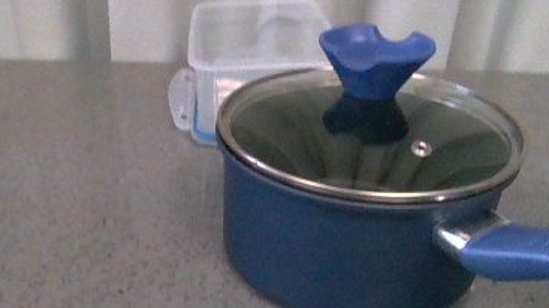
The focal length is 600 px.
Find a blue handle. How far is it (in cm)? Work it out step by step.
Location: (373, 65)
Edge pixels: (331, 62), (424, 62)
Apparent size = 424 − 331 = 93 px
Actual size ≈ 4.6 cm
Depth = focal length × actual size ÷ apparent size = 600 × 4.6 ÷ 93 = 29.7 cm
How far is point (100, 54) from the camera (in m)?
0.723
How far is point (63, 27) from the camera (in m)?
0.700
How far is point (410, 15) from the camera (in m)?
0.654
